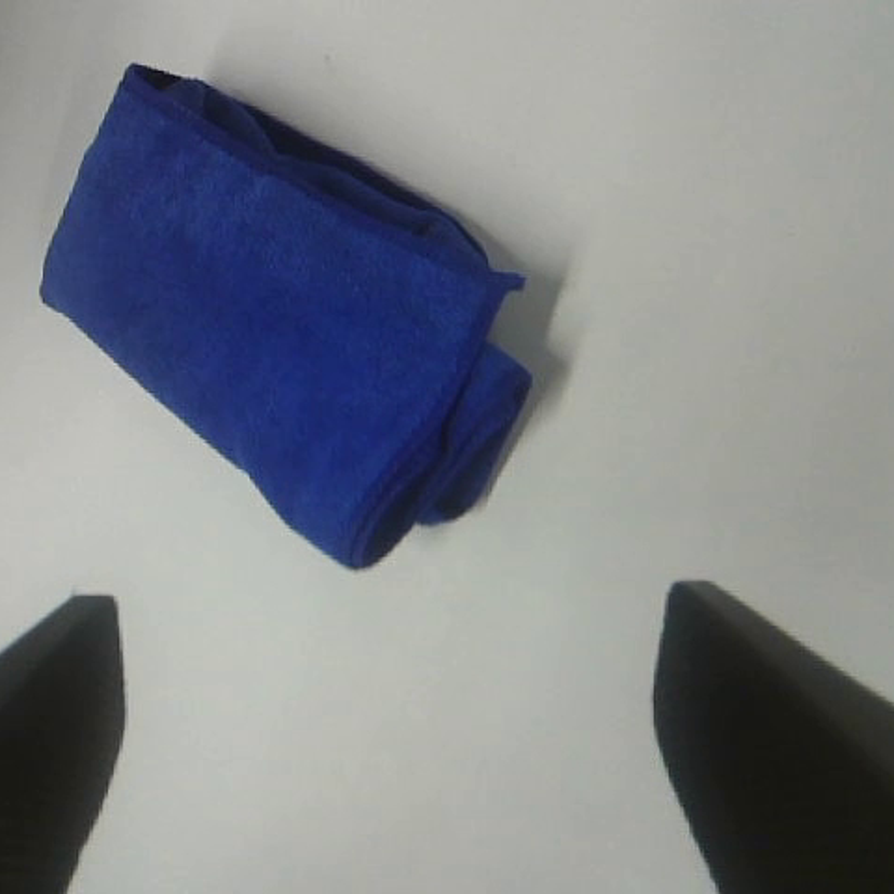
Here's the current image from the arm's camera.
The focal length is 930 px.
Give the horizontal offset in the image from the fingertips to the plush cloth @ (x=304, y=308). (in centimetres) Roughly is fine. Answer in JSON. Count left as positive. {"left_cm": 2}
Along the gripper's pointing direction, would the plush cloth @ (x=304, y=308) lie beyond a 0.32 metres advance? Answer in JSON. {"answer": false}
